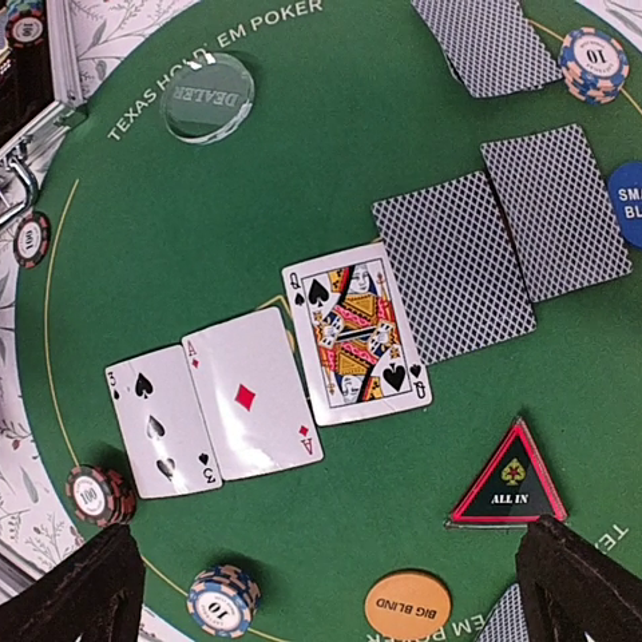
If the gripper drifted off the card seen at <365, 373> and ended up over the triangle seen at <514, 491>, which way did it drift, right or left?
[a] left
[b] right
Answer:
b
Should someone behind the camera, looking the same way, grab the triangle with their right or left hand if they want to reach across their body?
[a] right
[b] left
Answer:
b
